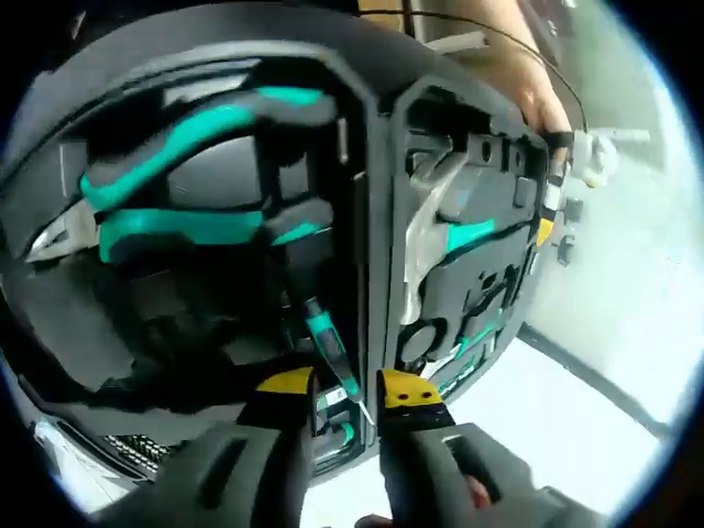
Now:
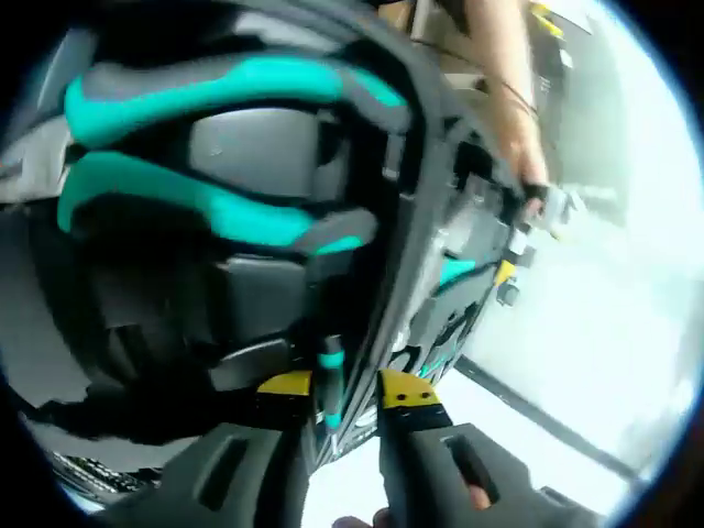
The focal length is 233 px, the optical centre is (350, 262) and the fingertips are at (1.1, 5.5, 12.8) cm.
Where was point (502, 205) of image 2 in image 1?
[523, 158]
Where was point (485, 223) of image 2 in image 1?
[495, 181]
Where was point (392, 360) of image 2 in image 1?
[408, 335]
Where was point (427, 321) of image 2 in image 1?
[441, 292]
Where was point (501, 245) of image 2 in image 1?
[529, 202]
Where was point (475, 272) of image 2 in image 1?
[499, 234]
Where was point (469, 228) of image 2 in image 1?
[466, 189]
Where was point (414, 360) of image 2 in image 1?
[442, 334]
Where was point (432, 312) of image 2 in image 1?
[446, 282]
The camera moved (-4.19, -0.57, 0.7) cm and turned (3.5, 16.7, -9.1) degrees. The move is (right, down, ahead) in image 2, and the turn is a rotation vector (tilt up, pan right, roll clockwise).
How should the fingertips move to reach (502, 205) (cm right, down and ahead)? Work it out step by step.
Match in image 1: (523, 158)
Lens distortion: too large to triangulate
Depth ≈ 19.0 cm
Right of the camera ≈ 15.1 cm
Down from the camera ≈ -5.7 cm
From the fingertips = (right, down, depth) - fingertips = (15.1, -5.7, 19.0) - (1.1, 5.5, 12.8) = (14.0, -11.2, 6.2) cm
Between the fingers? no
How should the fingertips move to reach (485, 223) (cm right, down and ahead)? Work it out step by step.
Match in image 1: (495, 181)
Lens distortion: large, but it has little effect on this depth
Without the rotation = (495, 181) rotated by (-3.5, -16.7, 9.1) degrees = (420, 221)
Disparity in x = 420 - 485 = -65 px
Pixels from centre = 420 - 350 = 70 px
Depth = (focal length × move right - pixels from centre × move ahead) / disparity = (233 × (-4.19) - 70 × 0.7) / (-65) = (-976.27 - 49) / (-65) = -1025.27 / (-65) = 15.8 cm
Right of the camera ≈ 10.6 cm
Down from the camera ≈ -3.0 cm
From the fingertips = (right, down, depth) - fingertips = (10.6, -3.0, 15.8) - (1.1, 5.5, 12.8) = (9.5, -8.5, 3.0) cm
Between the fingers? no
